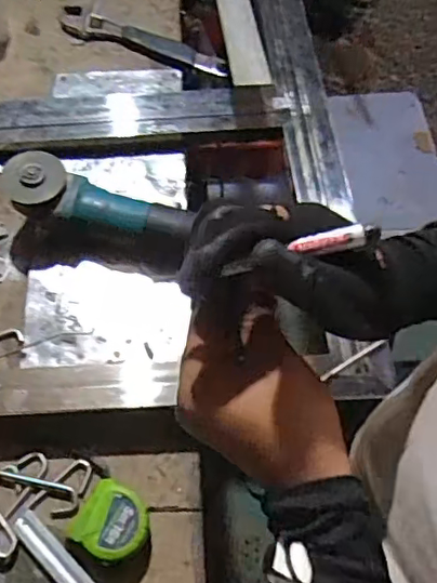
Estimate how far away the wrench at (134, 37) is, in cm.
93.3
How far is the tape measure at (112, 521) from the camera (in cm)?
57.8
